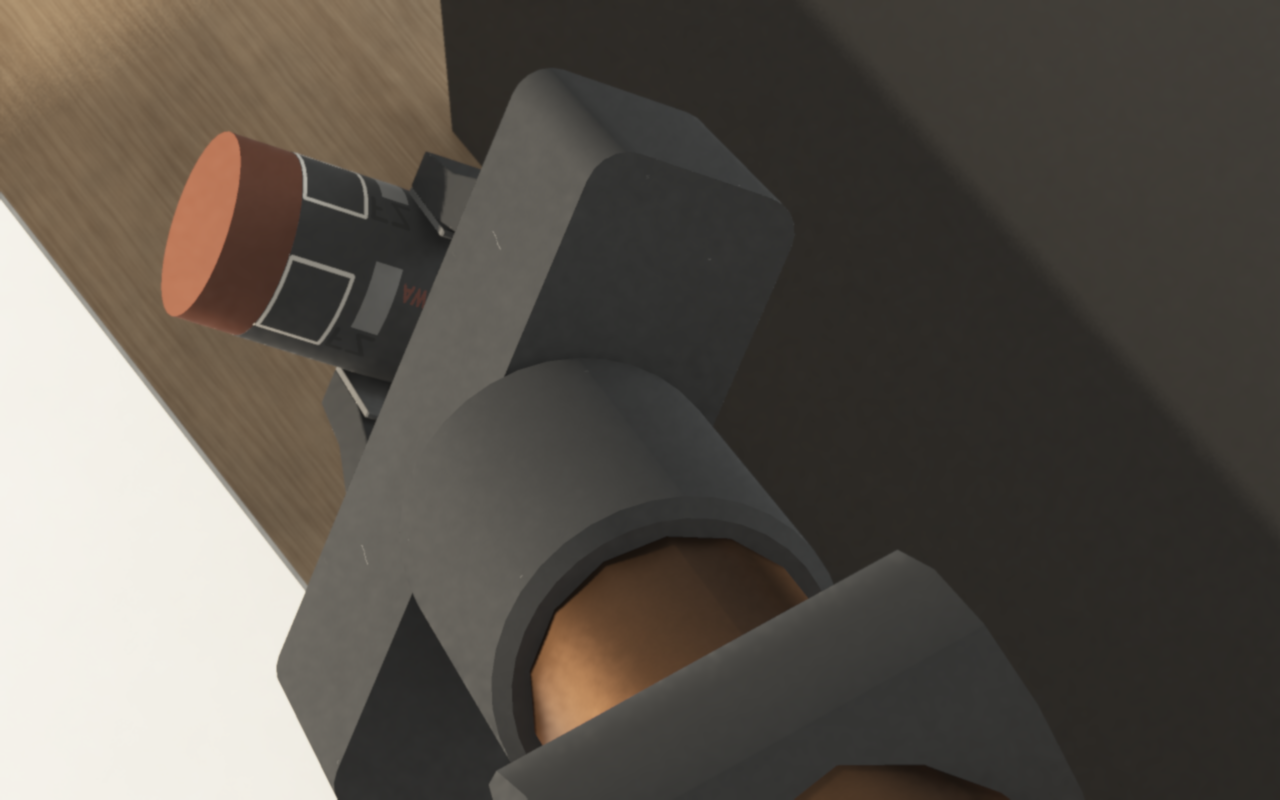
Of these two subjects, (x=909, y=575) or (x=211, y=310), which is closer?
(x=909, y=575)

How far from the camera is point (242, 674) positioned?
1248 millimetres

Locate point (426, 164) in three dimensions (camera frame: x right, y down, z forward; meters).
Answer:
(-0.048, -0.053, 0.931)

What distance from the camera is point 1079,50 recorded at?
1.480 m

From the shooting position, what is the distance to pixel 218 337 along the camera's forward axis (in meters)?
2.200

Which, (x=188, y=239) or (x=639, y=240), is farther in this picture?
(x=188, y=239)

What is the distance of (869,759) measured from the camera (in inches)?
26.27

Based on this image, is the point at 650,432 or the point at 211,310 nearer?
the point at 650,432

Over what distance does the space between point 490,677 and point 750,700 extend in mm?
89

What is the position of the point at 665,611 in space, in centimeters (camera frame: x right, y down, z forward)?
(0.4, 3.7, 72.5)

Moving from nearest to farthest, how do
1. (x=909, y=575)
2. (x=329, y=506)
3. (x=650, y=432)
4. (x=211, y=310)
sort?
(x=909, y=575) < (x=650, y=432) < (x=211, y=310) < (x=329, y=506)

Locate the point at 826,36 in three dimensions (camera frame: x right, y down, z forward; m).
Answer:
(0.075, -0.147, 1.686)

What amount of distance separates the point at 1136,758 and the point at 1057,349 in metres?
0.287

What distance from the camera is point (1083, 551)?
5.852ft

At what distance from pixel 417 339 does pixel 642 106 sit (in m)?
0.067

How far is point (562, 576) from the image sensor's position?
2.448ft

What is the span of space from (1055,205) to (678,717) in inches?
36.53

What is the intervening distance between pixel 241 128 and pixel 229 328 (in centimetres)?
134.2

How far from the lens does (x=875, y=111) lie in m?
1.689

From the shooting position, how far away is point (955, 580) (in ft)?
6.427

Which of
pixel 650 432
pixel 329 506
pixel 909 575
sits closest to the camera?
pixel 909 575

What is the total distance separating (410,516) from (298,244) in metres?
0.121

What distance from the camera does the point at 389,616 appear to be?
833mm
